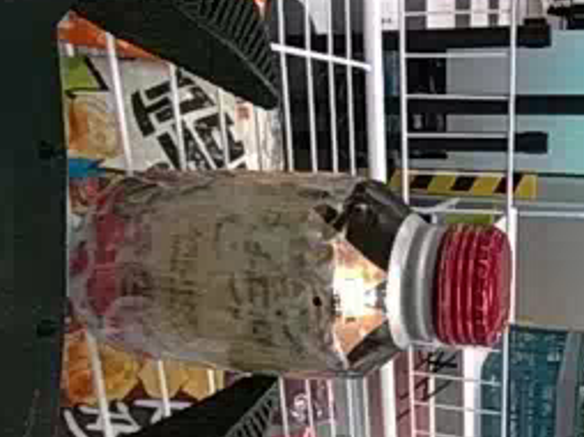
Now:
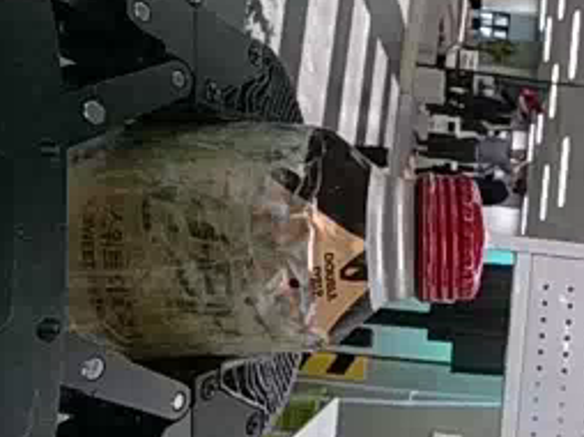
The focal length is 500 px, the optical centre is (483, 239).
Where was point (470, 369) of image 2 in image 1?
out of view
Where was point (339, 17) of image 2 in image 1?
out of view
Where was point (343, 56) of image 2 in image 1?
out of view
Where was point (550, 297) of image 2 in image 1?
out of view
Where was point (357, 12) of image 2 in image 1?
out of view
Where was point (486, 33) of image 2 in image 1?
out of view
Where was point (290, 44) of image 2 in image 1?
out of view
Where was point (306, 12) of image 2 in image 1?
out of view
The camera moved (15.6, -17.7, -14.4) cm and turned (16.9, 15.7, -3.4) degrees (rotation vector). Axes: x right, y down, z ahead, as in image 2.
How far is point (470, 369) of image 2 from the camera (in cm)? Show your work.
Match in image 1: out of view, so can't triangulate
Estimated depth ≈ 152.0 cm
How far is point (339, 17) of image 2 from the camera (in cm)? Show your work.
Match in image 1: out of view, so can't triangulate
Estimated depth ≈ 382.8 cm
